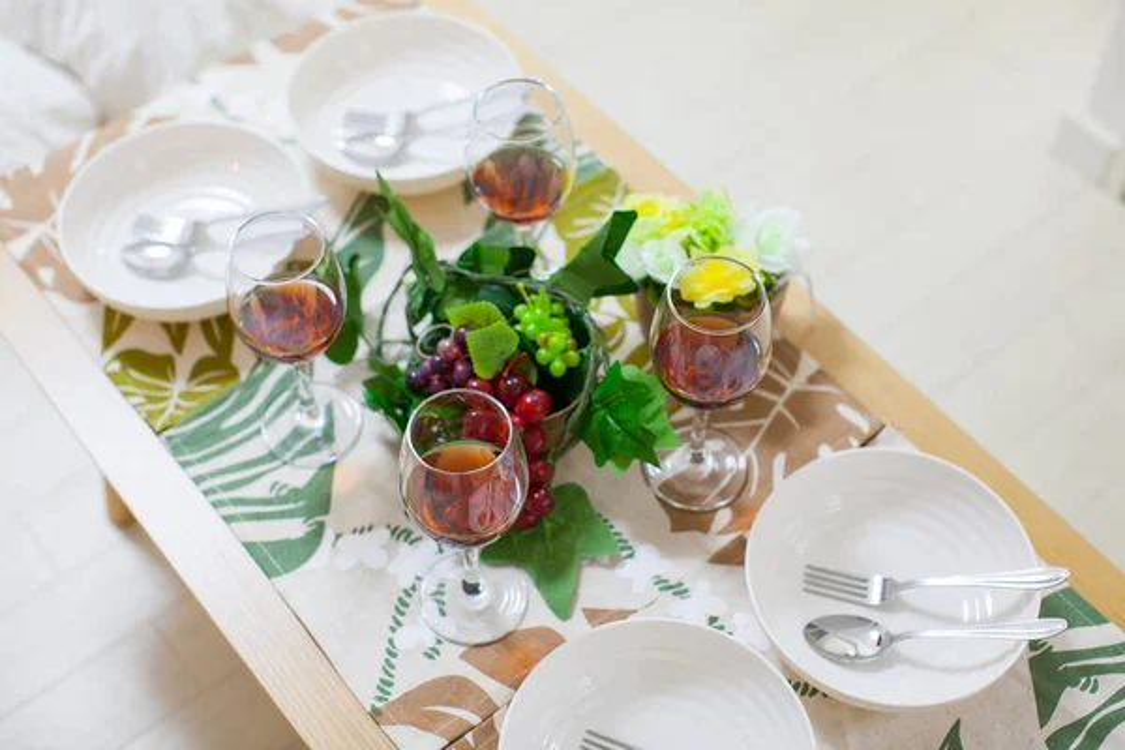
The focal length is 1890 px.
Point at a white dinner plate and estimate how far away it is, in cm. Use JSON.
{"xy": [897, 546], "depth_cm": 132.1}
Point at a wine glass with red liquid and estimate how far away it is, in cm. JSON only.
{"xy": [293, 330], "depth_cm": 132.6}
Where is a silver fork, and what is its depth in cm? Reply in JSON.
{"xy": [893, 587], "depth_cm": 129.1}
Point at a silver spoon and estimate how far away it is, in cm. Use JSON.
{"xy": [880, 638], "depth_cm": 125.7}
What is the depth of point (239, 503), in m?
1.370
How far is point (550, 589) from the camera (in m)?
1.316
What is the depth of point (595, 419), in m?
1.313
